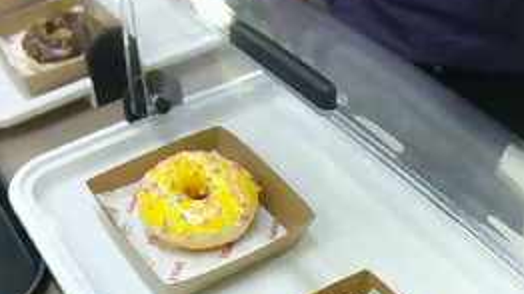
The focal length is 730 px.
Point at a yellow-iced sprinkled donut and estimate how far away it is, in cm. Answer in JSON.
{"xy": [197, 197], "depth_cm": 55.5}
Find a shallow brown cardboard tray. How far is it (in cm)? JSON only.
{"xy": [291, 211], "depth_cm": 54.9}
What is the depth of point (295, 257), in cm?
53.5
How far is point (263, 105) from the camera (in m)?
0.67
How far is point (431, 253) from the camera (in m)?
0.51
